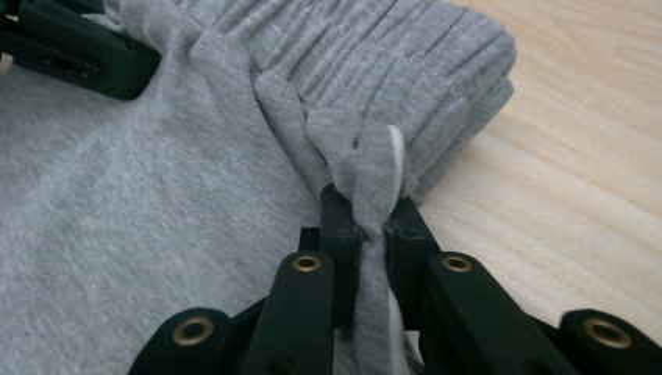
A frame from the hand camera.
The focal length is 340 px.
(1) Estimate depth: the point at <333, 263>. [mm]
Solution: 70 millimeters.
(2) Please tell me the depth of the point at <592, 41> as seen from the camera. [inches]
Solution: 5.6 inches.
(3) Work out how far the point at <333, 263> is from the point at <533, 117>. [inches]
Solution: 4.2 inches.
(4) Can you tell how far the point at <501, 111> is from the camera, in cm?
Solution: 13.1 centimeters.
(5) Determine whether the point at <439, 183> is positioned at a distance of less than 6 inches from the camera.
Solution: Yes.
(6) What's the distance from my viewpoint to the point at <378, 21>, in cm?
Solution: 10.7 centimeters.
